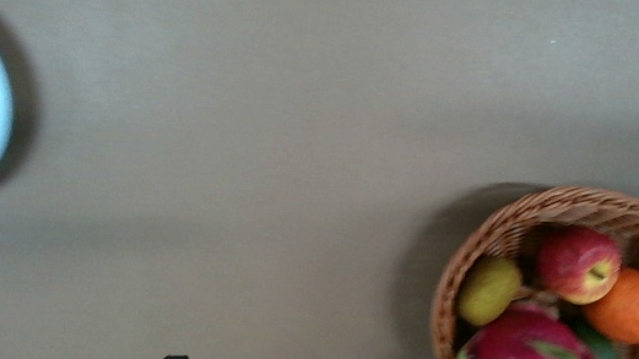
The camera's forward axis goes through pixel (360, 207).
**Question:** Relative to the camera, where is the apple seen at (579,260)? Axes are x right, y down, z forward; units are cm.
**Answer:** (19.5, 4.7, 42.2)

